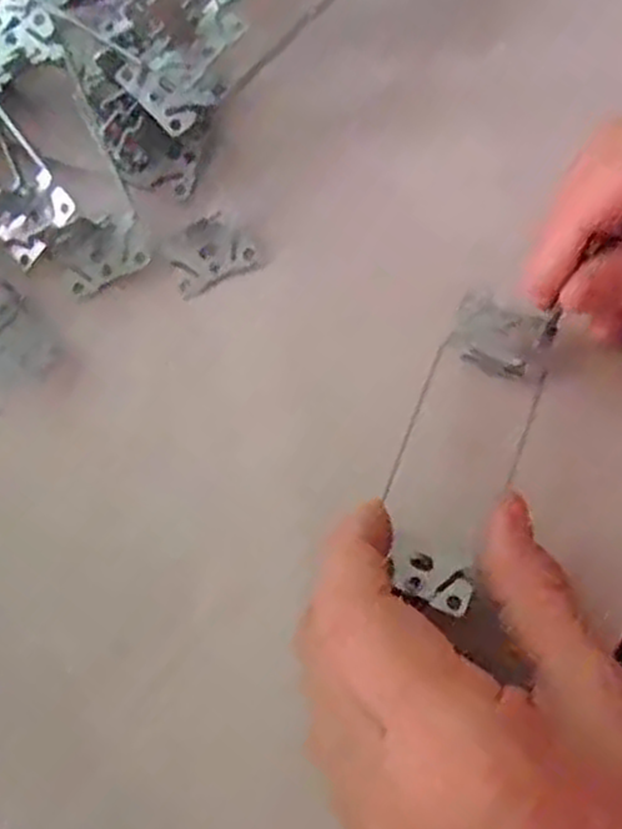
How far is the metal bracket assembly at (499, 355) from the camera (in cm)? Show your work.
Edges: (510, 305), (408, 598)
Actual size ≈ 9.9 cm
Size in the image = √((510 - 408)² + (598 - 305)²) = 310 px
Focal length ≈ 870 px
Depth = focal length × actual size / size in the image = 870 × 9.9 / 310 = 27.8 cm
